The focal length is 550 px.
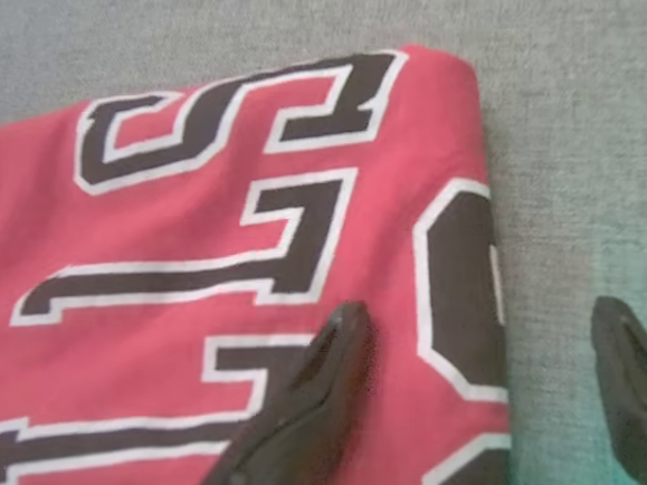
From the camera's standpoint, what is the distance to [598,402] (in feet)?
0.31

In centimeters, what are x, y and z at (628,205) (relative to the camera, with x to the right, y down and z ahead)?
(6.3, -0.8, 10.4)

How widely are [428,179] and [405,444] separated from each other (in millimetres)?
46

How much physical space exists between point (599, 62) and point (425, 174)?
0.06m

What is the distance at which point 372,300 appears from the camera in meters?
0.10

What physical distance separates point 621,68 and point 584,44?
0.01 m

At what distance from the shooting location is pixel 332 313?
9.8cm

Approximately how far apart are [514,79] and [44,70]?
0.16 m

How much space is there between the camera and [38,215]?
13.3cm

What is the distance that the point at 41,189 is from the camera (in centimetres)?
13.3

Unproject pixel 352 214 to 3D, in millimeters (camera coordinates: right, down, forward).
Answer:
(6, -5, 104)

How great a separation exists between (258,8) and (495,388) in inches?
5.45

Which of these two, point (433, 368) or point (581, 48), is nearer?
point (433, 368)

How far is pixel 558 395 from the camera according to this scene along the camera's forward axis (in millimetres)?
99

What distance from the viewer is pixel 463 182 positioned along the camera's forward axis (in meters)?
0.10

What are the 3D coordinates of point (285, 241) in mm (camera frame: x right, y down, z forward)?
(-7, 0, 111)

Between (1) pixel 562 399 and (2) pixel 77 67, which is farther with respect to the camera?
(2) pixel 77 67

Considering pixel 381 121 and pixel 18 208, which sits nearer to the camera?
pixel 381 121

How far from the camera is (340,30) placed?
159 mm

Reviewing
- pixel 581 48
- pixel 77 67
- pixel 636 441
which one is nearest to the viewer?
pixel 636 441

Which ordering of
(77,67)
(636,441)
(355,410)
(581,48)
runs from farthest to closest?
1. (77,67)
2. (581,48)
3. (355,410)
4. (636,441)

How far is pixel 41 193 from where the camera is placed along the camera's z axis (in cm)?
13.3
